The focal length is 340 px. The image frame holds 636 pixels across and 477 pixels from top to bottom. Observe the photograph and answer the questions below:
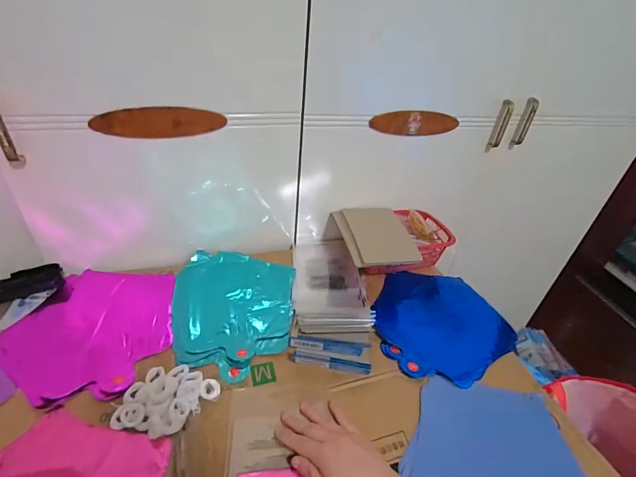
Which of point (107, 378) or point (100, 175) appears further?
point (100, 175)

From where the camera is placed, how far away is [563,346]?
1.803 m

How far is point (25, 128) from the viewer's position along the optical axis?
0.492m

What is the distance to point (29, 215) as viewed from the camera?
56.9 centimetres

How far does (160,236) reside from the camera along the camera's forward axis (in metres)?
0.663

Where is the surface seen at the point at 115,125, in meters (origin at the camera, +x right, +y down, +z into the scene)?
(-0.313, -0.176, 0.526)

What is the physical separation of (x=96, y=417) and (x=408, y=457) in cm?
39.5

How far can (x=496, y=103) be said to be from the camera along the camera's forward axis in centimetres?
71.9

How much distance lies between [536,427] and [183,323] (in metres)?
0.547

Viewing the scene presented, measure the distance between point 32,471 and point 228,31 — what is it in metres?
0.731

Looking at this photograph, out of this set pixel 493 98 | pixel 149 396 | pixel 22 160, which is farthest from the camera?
pixel 493 98

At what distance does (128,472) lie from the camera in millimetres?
399

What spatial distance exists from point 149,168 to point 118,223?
0.395 ft

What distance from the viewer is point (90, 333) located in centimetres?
54.6

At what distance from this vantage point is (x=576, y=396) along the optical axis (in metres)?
0.729

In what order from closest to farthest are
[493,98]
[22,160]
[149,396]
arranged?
[149,396], [22,160], [493,98]

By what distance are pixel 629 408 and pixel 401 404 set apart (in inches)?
19.46

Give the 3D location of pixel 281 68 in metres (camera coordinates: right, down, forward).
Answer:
(-0.079, -0.368, 0.717)

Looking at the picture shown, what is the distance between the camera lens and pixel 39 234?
0.595 meters

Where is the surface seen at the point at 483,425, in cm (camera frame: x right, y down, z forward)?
(25.5, 28.5, 53.2)

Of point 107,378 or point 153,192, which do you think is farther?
point 153,192

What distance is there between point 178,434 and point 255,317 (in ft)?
0.644
